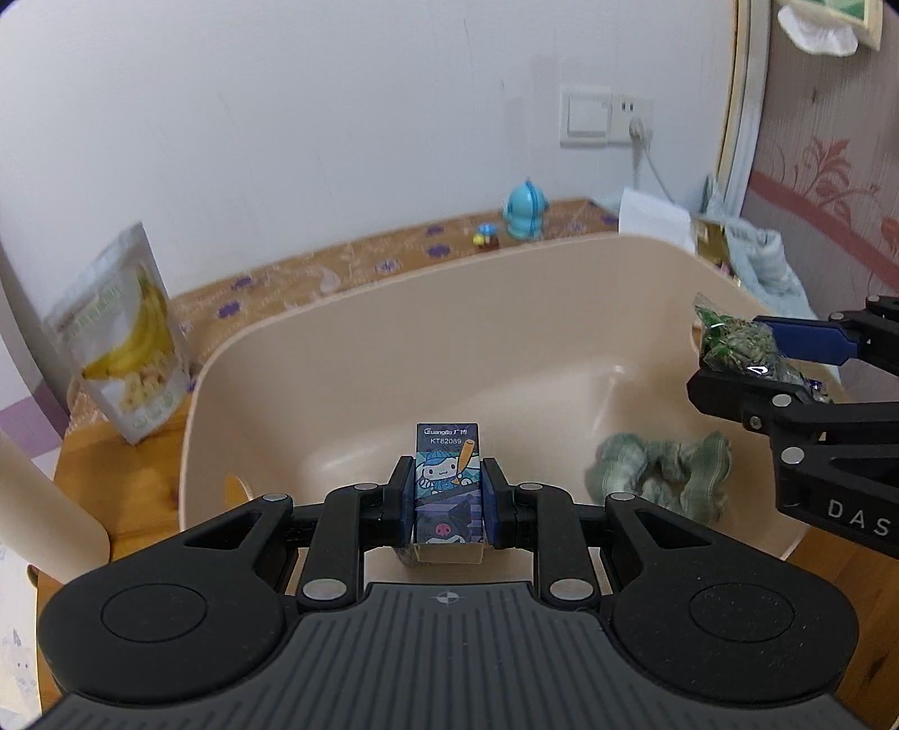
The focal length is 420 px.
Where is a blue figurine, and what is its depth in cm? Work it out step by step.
Location: (527, 211)
Endpoints: (503, 206), (543, 215)
Span in the image = √((543 - 503)² + (215 - 206)²) = 41 px
Real span ≈ 4.8 cm
Distance from the camera = focal length · real span / span in the image = 420 · 4.8 / 41 = 49.2 cm
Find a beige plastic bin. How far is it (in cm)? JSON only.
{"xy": [360, 337], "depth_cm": 23.1}
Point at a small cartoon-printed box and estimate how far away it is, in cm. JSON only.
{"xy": [448, 489], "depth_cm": 13.0}
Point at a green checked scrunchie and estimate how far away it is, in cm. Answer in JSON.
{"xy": [658, 472], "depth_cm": 23.5}
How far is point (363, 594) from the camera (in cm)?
6.0
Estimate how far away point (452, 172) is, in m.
0.50
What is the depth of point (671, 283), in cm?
25.4
